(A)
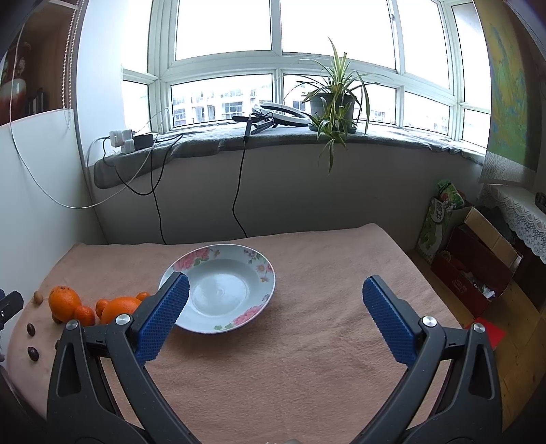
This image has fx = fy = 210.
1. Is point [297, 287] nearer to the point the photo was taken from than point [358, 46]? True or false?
True
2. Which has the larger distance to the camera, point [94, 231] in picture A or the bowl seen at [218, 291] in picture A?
point [94, 231] in picture A
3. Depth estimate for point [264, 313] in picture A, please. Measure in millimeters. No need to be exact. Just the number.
275
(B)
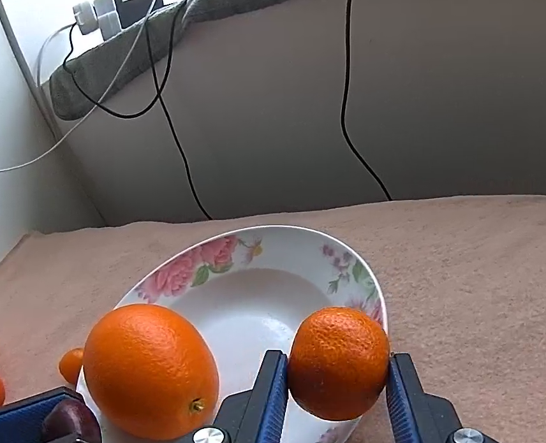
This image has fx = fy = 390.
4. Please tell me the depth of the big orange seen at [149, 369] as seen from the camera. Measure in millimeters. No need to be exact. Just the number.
154
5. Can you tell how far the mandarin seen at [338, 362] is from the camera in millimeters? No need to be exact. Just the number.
106
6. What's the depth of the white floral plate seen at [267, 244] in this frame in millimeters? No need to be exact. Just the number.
247
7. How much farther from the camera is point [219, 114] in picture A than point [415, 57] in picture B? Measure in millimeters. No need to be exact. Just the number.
850
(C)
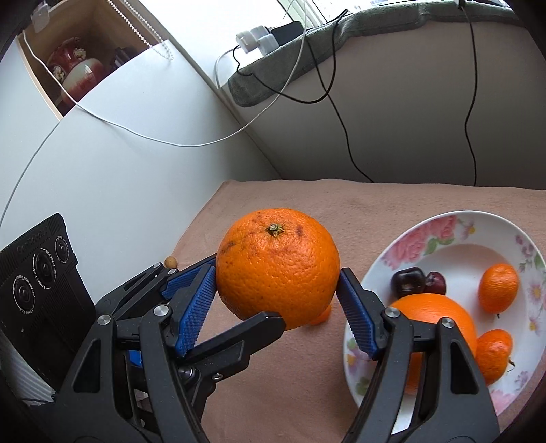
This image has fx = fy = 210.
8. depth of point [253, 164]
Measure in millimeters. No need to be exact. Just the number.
557
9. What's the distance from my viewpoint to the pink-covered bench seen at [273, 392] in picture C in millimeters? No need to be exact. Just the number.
147
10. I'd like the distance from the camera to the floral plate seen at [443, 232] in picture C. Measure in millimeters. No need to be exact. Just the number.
134
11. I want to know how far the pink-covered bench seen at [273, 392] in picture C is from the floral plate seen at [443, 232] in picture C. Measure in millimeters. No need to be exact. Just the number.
210
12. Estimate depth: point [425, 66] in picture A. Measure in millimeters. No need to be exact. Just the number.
1025
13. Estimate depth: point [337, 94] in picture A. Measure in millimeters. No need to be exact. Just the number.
430
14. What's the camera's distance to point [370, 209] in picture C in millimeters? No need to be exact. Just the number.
225
